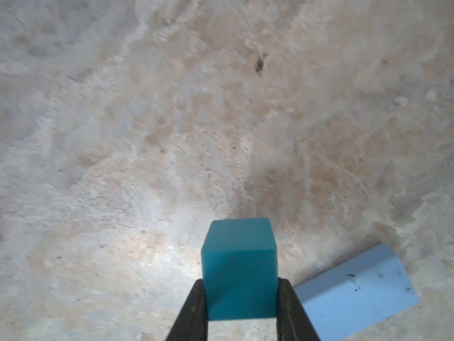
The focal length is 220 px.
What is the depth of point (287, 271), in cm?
13.5
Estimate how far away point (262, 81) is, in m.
0.121
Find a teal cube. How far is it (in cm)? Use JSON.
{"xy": [239, 258], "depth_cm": 8.4}
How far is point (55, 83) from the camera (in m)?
0.126
